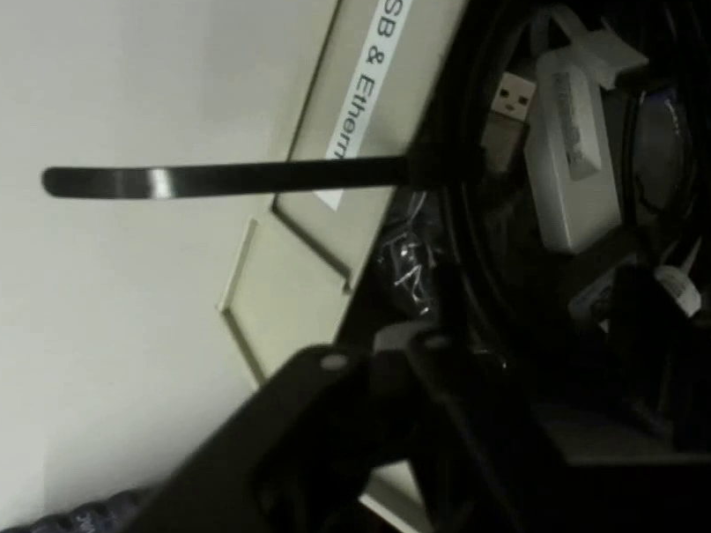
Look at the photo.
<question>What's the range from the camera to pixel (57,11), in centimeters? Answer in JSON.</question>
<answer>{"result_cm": 19.3}</answer>
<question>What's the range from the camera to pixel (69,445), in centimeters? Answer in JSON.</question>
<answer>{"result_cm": 27.5}</answer>
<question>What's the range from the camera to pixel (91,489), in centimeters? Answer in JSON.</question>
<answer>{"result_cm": 29.2}</answer>
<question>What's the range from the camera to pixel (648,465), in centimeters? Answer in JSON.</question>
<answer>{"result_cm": 8.8}</answer>
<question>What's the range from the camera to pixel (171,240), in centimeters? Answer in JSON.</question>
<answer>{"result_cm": 24.7}</answer>
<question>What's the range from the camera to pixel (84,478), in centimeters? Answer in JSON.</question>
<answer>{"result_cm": 28.7}</answer>
